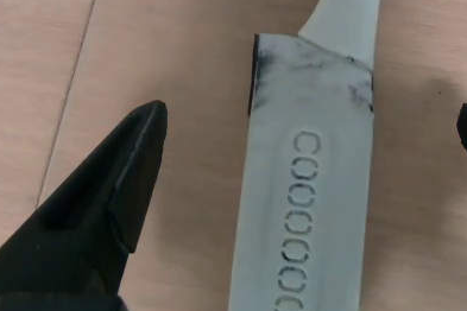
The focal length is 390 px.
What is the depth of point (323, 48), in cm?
13.0
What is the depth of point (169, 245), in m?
0.129
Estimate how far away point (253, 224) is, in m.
0.120
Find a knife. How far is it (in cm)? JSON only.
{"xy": [310, 124], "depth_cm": 12.3}
